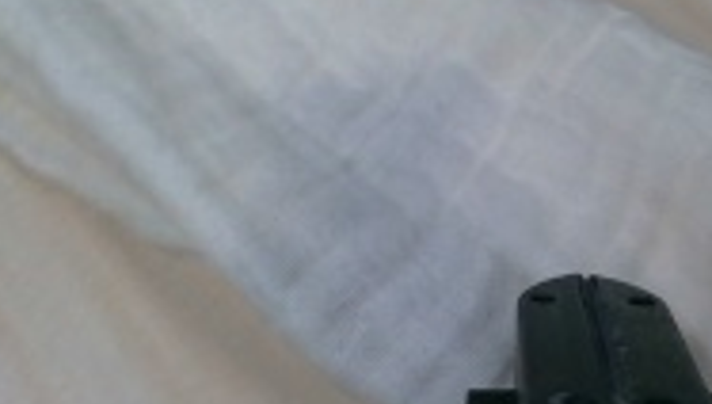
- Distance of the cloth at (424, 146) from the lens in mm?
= 120
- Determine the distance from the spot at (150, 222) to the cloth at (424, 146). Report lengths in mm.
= 41
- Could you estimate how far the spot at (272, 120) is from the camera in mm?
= 129
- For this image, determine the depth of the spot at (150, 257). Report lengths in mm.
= 130
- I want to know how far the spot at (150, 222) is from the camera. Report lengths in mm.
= 126
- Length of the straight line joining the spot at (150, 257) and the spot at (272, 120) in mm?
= 27
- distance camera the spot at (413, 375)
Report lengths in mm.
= 95
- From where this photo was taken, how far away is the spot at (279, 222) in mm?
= 111
